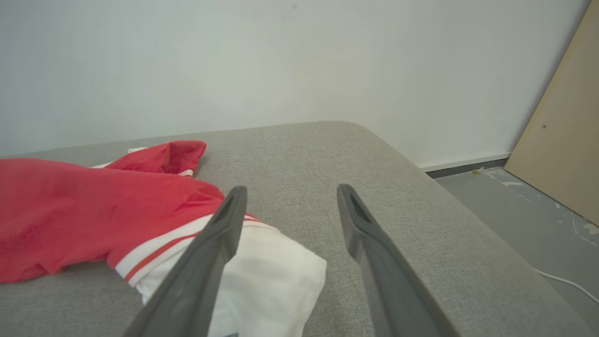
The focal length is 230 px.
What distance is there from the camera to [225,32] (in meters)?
0.475

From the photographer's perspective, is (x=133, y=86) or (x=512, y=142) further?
(x=512, y=142)

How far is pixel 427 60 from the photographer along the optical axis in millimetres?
613

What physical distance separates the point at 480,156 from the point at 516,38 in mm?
408

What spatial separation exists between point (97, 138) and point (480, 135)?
118.3 cm

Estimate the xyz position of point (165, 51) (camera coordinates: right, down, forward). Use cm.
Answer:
(-28.6, -28.5, 46.7)

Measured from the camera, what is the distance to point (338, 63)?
0.565m

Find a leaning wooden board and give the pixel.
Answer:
(557,141)

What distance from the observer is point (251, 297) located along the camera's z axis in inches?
5.41

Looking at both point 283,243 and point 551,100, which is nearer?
point 283,243

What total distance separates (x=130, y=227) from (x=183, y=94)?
1.500ft

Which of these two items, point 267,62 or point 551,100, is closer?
point 267,62

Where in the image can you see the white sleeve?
(271, 276)

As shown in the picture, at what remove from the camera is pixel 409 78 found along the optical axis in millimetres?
630

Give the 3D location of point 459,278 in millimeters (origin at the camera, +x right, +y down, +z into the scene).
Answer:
(135, 79, 190)

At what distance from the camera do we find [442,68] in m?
0.635

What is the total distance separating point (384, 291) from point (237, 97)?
0.576m

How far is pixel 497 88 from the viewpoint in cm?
72.3

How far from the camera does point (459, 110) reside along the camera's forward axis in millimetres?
731
